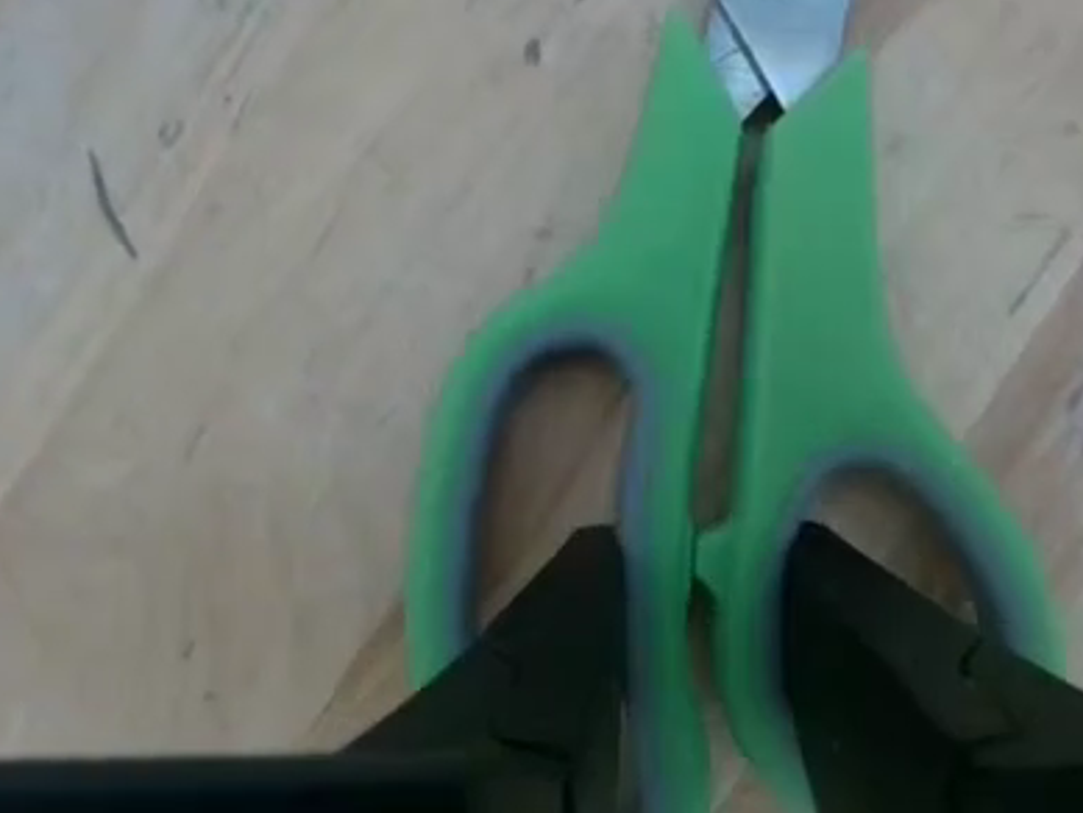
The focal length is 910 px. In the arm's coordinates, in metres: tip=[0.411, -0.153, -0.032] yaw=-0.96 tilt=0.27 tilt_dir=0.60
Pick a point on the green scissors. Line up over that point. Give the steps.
Green scissors: at (836, 416)
Where the gripper would land: (689, 558)
Offset right in the image ≈ 0.015 m
Offset up in the image ≈ 0.018 m
Image right, in the arm's axes = (cos(yaw), sin(yaw)) = (cos(-0.96), sin(-0.96)) = (0.574, -0.819)
Image up, in the arm's axes = (-sin(yaw), cos(yaw)) = (0.819, 0.574)
Move = offset right · image right + offset up · image up = 0.015 · (0.574, -0.819) + 0.018 · (0.819, 0.574) = (0.023, -0.002) m
Goal = tip + move = (0.411, -0.153) + (0.023, -0.002) = (0.434, -0.155) m
Length of the move = √(0.023² + (-0.002)²) = 0.023 m
Already lined up (within 0.02 m)? 0.023 ≥ 0.02, so no
